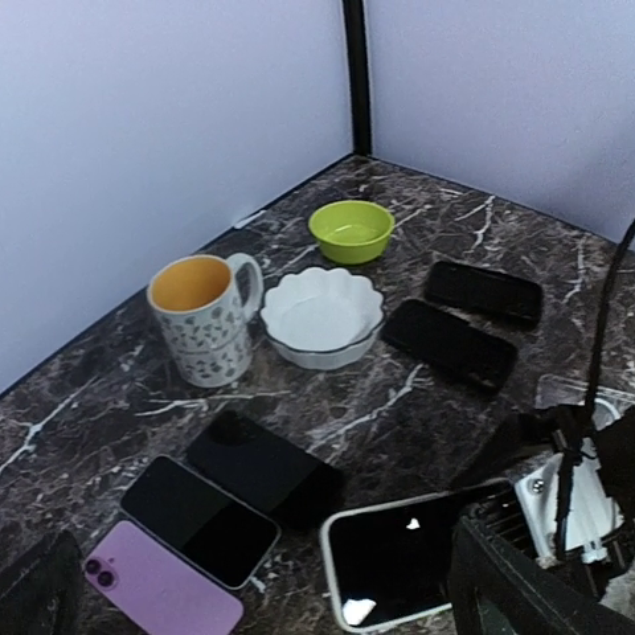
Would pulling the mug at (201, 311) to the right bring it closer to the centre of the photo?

Yes

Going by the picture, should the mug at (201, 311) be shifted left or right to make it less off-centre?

Right

